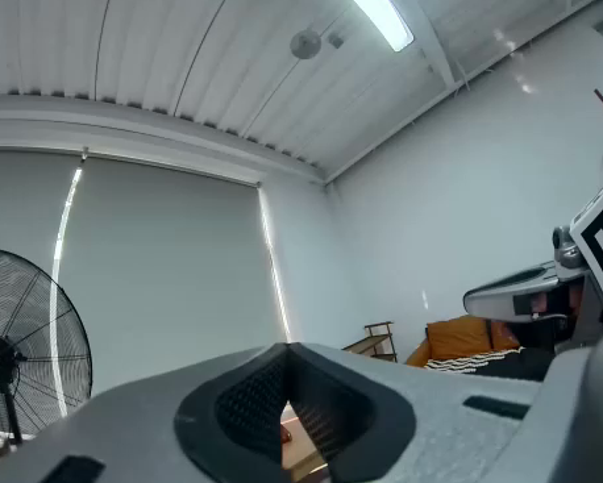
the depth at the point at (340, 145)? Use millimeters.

2422 millimeters

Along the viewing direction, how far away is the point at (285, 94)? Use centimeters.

161.1 centimeters

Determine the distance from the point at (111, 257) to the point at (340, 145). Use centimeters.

264.8 centimeters

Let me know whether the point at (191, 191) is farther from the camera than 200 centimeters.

No

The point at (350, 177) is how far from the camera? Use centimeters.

265.4 centimeters

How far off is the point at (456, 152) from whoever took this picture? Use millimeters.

1702 millimeters

